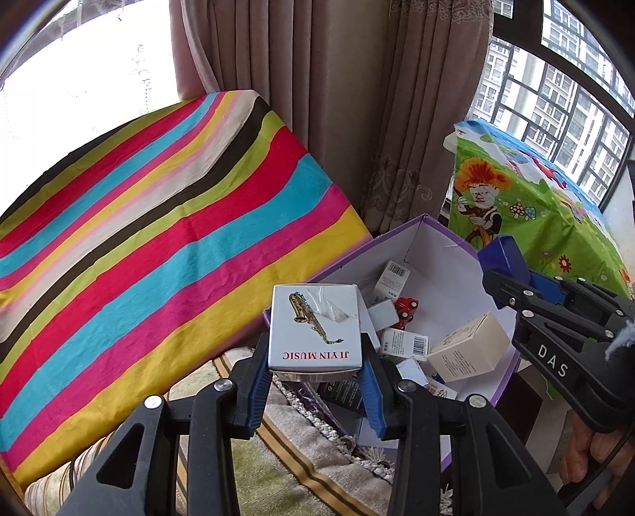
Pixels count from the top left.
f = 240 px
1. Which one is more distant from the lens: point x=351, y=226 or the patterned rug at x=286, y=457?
Point x=351, y=226
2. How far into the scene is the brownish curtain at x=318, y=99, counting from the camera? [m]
0.535 m
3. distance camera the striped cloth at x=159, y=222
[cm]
33.7 cm
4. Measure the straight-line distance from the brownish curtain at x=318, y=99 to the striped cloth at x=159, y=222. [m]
0.506 m
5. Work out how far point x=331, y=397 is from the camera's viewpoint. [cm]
25.4 cm
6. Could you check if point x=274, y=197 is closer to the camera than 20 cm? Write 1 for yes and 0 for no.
0
